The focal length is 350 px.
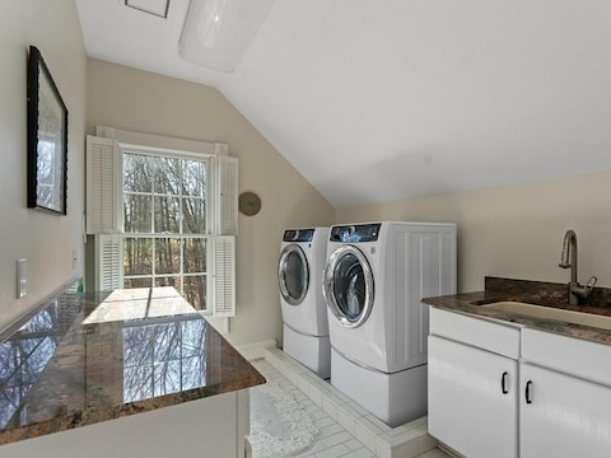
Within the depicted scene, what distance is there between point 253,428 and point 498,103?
95.2 inches

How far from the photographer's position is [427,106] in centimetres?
210

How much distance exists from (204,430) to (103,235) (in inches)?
100

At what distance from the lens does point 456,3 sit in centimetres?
153

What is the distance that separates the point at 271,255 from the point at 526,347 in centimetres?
256

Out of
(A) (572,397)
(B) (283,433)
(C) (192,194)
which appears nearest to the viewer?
(A) (572,397)

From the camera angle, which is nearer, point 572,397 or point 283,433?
point 572,397

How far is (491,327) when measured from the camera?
158cm

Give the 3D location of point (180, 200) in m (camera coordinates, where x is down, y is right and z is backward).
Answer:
(-0.26, -1.15, -3.33)

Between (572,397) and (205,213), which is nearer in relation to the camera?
(572,397)

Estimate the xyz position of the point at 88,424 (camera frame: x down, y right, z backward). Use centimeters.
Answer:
(36, -39, -66)

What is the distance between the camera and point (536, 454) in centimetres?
139

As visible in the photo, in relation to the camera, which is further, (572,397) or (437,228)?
(437,228)

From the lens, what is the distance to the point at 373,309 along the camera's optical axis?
84.3 inches

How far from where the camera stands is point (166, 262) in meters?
3.27

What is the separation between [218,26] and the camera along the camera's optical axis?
6.39 ft

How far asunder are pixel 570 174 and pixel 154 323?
229 centimetres

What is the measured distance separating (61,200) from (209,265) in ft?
5.38

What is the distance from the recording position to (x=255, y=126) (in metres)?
3.55

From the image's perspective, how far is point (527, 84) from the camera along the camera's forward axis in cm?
165

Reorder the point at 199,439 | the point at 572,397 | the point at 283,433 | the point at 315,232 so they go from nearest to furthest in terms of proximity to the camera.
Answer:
the point at 199,439
the point at 572,397
the point at 283,433
the point at 315,232

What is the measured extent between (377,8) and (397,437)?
7.57 ft

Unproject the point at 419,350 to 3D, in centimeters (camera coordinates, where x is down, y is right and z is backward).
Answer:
(80, 76, -222)
